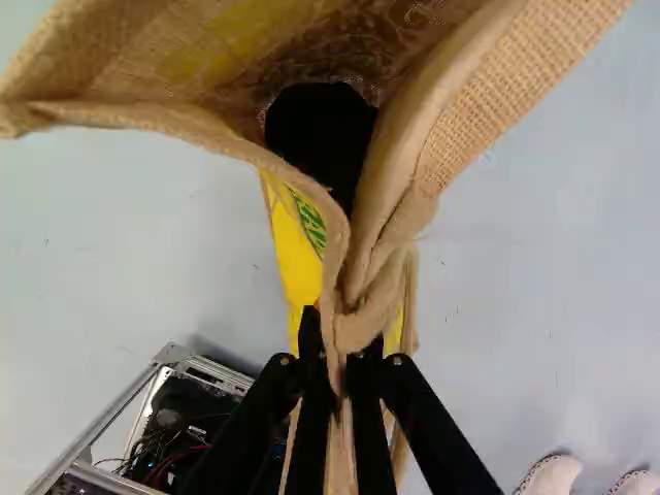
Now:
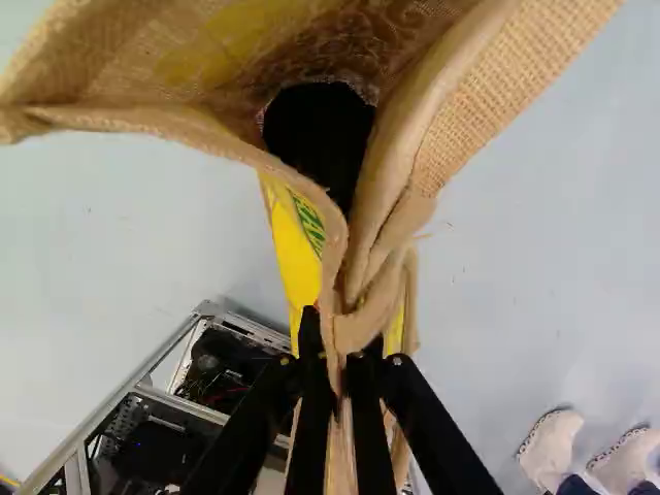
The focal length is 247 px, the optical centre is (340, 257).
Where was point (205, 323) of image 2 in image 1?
[168, 371]
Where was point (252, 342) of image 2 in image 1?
[220, 392]
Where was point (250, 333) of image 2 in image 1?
[219, 381]
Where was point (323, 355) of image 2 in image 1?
on the gripper
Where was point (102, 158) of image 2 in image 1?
[61, 186]
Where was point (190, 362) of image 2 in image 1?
[150, 416]
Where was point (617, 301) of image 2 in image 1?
[618, 343]
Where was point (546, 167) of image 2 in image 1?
[544, 204]
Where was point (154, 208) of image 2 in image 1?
[116, 241]
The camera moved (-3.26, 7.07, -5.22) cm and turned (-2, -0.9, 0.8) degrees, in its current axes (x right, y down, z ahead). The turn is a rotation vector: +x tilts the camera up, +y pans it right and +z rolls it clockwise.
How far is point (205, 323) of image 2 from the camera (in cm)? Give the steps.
Match in image 1: (168, 371)
Lens distortion: small
With the camera's turn undone = (168, 371) rotated by (2, 0.9, -0.8) degrees = (178, 362)
Parallax in y = 362 − 323 = 39 px
Pixels from centre = 362 − 257 = 105 px
Depth = (focal length × move down − pixels from centre × move ahead) ÷ parallax = (247 × 7.07 − 105 × (-5.22)) ÷ 39 = (1746.29 − (-548.1)) ÷ 39 = 2294.39 ÷ 39 = 58.8 cm
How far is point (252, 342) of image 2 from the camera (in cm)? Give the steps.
Match in image 1: (220, 392)
Lens distortion: small
With the camera's turn undone = (220, 392) rotated by (2, 0.9, -0.8) degrees = (229, 382)
Parallax in y = 382 − 342 = 40 px
Pixels from centre = 382 − 257 = 125 px
Depth = (focal length × move down − pixels from centre × move ahead) ÷ parallax = (247 × 7.07 − 125 × (-5.22)) ÷ 40 = (1746.29 − (-652.5)) ÷ 40 = 2398.79 ÷ 40 = 60.0 cm
